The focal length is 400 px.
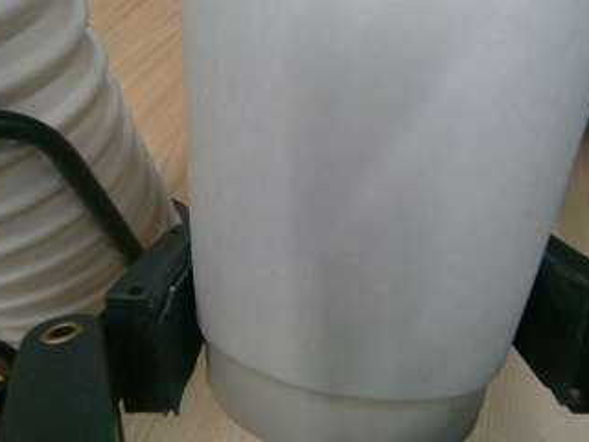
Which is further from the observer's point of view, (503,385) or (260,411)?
(503,385)

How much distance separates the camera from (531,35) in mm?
45

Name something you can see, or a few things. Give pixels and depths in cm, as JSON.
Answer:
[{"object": "cup", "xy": [378, 212], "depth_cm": 5.2}]

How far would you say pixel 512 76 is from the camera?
4.6 cm

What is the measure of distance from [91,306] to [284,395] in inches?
3.60

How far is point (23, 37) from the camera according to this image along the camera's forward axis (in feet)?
0.286

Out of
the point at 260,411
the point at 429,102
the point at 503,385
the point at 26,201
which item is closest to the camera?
the point at 429,102

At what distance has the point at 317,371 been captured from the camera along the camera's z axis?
6.3cm

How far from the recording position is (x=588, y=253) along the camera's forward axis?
198 mm

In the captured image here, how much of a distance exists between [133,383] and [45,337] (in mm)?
17

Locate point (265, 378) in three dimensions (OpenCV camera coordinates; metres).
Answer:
(-0.005, 0.027, 0.067)

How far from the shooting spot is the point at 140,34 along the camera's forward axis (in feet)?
1.147

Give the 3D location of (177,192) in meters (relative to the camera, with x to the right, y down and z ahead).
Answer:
(-0.068, -0.017, 0.234)

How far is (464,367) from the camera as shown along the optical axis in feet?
0.208

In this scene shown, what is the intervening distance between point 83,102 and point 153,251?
51 millimetres

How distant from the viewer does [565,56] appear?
4.7 cm

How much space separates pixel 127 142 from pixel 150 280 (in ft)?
0.249

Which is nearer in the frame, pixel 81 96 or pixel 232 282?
pixel 232 282
